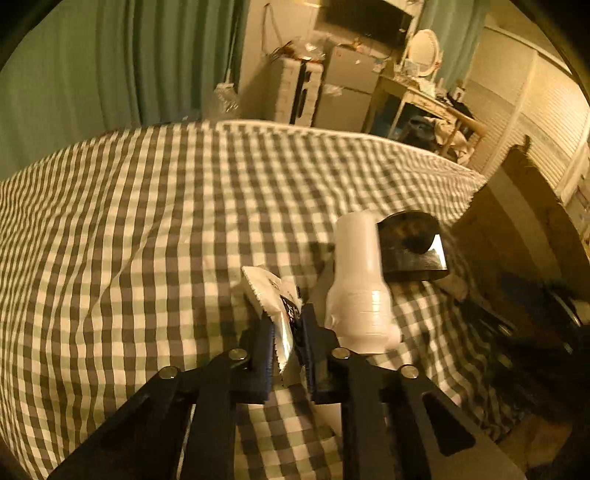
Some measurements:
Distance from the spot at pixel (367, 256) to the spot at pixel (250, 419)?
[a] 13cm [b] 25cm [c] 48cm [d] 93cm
a
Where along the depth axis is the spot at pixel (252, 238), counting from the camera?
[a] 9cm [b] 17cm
b
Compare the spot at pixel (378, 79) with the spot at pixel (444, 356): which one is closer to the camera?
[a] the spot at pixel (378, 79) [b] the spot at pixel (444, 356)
b
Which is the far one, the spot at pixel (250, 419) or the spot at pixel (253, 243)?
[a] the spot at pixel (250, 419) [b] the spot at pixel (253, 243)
b
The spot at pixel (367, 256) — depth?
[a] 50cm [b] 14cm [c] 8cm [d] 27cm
b
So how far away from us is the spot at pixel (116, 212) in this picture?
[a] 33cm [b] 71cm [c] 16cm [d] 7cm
c
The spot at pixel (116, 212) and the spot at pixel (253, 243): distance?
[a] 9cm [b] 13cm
b
